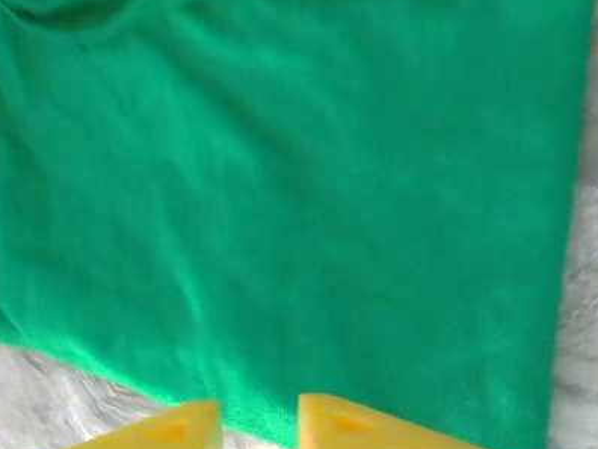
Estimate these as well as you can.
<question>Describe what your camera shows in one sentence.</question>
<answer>A piece of green fabric, slightly wrinkled, is spread over a pale grey, streaked surface, with the tips of my two yellow gripper fingers at the bottom of the view.</answer>
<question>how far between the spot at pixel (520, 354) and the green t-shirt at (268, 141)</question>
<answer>9.5 cm</answer>
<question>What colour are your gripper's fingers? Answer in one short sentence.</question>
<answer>They are yellow, with orange patches.</answer>
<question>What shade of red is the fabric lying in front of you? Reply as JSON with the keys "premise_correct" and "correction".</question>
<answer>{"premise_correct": false, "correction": "The fabric is green, not red."}</answer>
